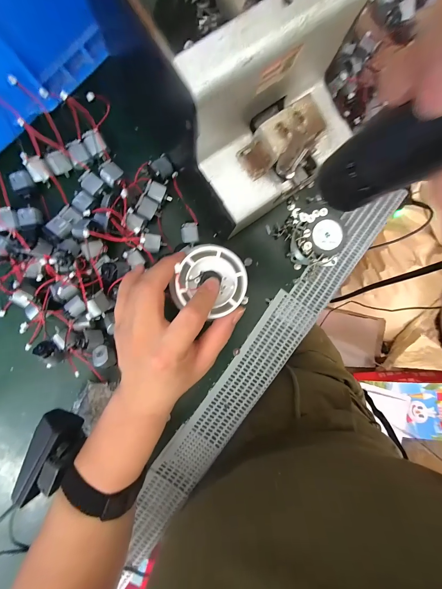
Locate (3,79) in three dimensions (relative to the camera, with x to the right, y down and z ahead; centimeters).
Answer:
(-16.8, -16.7, 19.2)

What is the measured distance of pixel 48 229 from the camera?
0.748 feet

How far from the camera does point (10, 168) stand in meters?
0.24

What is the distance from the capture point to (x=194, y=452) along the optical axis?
0.28 meters

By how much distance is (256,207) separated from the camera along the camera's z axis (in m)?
0.20

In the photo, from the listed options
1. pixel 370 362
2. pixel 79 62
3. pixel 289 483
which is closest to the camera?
pixel 289 483

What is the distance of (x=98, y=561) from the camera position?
0.660 feet

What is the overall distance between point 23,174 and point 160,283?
0.627 feet

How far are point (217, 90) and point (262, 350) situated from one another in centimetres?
23.2

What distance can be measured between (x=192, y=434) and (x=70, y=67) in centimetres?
36.8

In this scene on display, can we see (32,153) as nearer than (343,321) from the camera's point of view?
Yes

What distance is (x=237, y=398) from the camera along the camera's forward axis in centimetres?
27.8

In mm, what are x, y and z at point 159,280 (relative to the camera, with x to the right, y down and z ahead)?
(-44, -10, 178)

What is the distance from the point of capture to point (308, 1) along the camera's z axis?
0.13 metres

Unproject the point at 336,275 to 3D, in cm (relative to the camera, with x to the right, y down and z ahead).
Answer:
(13.2, -2.2, 28.5)

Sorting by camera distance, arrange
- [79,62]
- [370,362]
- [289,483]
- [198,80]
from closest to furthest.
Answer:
[198,80]
[289,483]
[79,62]
[370,362]

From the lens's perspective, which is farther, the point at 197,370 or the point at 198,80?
the point at 197,370

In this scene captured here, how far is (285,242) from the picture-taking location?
283 mm

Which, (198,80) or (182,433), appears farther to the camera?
(182,433)

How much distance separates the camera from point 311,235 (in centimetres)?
25.6

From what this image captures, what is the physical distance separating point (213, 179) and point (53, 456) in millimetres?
260

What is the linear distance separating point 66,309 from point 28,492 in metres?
0.16
